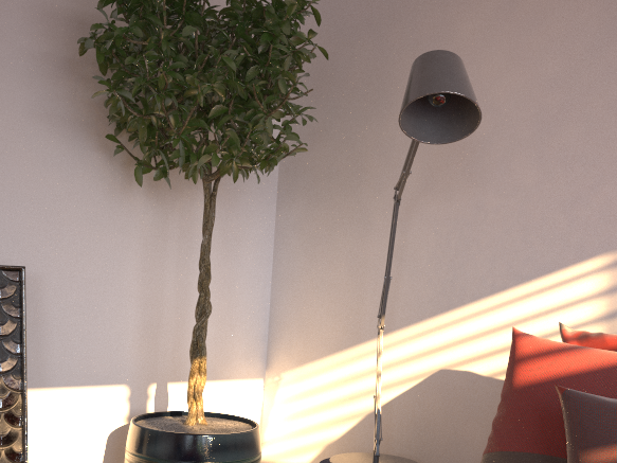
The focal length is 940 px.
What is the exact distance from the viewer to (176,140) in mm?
2786

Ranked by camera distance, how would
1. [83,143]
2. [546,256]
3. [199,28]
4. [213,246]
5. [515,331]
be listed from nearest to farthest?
[515,331], [546,256], [199,28], [83,143], [213,246]

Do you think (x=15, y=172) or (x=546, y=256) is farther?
(x=15, y=172)

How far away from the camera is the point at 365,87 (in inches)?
131

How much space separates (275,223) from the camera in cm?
366

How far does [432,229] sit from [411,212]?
4.5 inches

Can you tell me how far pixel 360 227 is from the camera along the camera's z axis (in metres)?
3.30

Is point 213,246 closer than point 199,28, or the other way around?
point 199,28

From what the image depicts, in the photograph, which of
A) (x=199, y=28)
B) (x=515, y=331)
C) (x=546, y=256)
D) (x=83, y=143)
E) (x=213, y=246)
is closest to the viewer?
(x=515, y=331)

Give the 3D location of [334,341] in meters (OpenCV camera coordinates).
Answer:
(0.09, 0.40, 3.35)

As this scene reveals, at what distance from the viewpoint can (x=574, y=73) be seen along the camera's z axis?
105 inches

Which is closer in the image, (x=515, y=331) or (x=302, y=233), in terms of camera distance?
(x=515, y=331)

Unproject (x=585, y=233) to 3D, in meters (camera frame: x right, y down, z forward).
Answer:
(0.77, 0.01, 2.60)

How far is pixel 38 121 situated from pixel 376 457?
4.88ft

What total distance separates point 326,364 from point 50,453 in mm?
1003

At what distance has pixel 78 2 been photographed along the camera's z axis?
10.3 ft

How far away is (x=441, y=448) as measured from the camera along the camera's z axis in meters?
2.93

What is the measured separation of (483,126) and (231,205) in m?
1.05

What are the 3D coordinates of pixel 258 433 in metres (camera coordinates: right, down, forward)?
(-0.16, 0.65, 2.97)

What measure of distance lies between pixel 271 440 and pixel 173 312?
0.66 meters

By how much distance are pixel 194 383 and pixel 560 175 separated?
130 cm

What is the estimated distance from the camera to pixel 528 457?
184 centimetres

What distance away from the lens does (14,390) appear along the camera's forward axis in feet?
9.10
